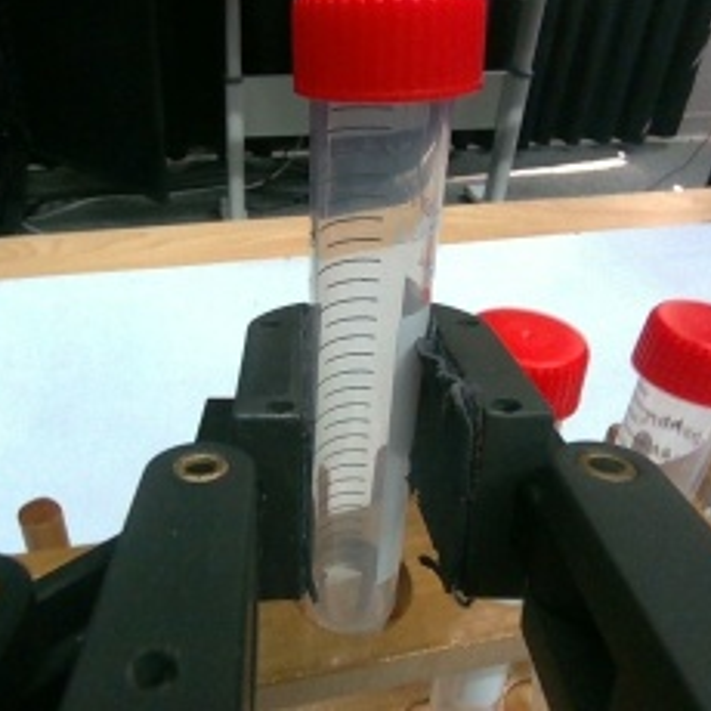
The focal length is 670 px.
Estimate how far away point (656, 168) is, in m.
2.32
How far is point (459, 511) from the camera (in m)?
0.08
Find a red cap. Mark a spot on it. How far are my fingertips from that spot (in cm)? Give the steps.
Where the fingertips would meet: pixel (357, 386), depth ≈ 11.4 cm
Red cap: pixel (387, 38), depth ≈ 6.1 cm
Forward = object depth − fingertip depth = 6.1 − 11.4 = -5.3 cm
Right of the fingertips ≈ -0.2 cm
Down from the fingertips ≈ -3.5 cm
Distance = √(forward² + right² + down²) = √((-5.3)² + (-0.2)² + (-3.5)²) = 6.4 cm
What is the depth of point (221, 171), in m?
2.14
